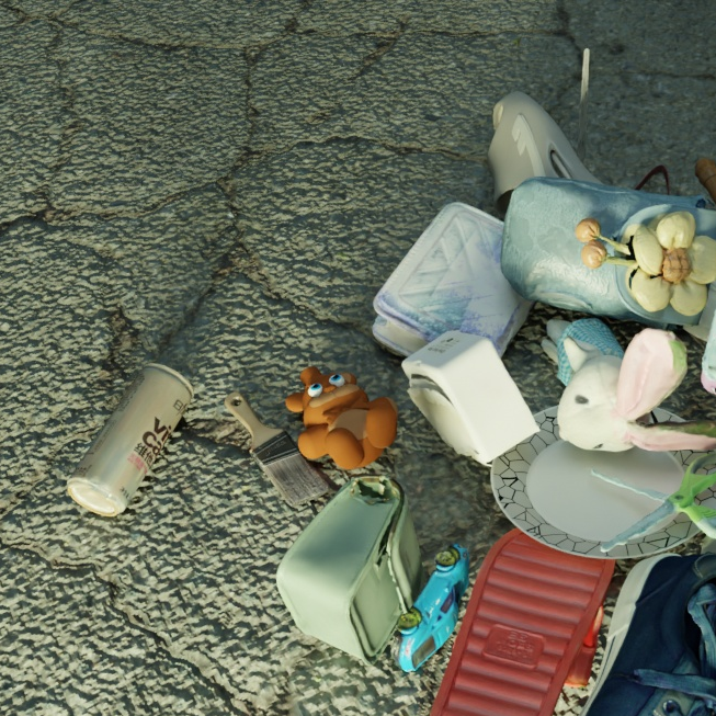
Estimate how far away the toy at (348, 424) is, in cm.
88.8
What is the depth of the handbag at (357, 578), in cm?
75.2
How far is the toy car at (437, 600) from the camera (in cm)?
76.9
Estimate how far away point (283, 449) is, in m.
0.894
